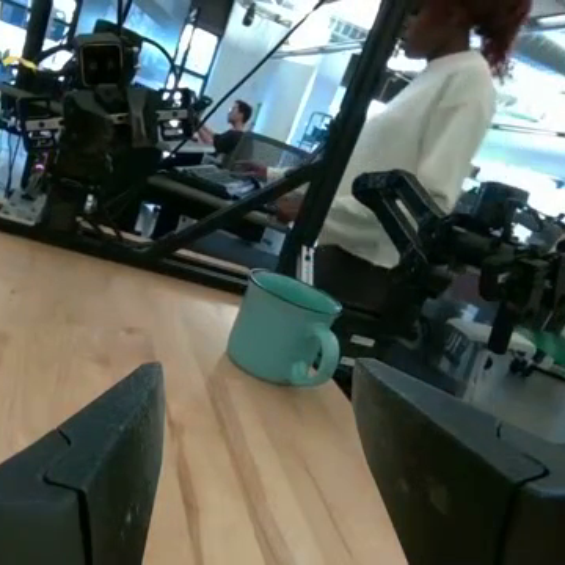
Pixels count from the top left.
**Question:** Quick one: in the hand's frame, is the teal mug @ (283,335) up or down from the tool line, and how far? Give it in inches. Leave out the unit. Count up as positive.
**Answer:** -6.6

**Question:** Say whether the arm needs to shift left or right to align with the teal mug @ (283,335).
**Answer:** right

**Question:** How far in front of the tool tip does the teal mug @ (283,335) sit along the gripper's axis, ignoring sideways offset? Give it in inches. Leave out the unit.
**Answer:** 14.9

